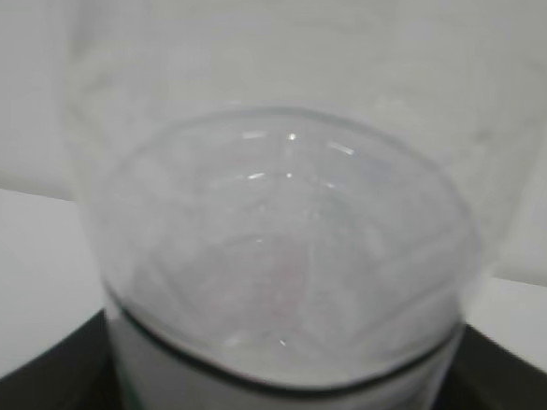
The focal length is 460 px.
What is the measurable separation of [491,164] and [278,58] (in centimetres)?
17.2

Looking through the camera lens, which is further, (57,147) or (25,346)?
(57,147)

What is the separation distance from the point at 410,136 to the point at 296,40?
4.26 inches

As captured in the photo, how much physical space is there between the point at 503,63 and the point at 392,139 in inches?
3.43

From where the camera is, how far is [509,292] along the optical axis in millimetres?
366

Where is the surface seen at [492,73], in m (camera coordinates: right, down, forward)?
(0.149, -0.090, 0.312)

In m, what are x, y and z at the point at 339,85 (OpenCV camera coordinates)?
(0.046, -0.084, 0.318)

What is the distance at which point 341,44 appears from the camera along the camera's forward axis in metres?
0.304

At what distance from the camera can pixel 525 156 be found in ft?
1.111

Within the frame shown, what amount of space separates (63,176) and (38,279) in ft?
0.404

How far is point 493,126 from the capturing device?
33.0cm

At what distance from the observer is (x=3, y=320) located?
0.961 ft

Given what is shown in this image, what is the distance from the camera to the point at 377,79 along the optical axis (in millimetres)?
313

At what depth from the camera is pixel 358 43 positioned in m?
0.304

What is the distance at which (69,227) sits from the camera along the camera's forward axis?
383 mm
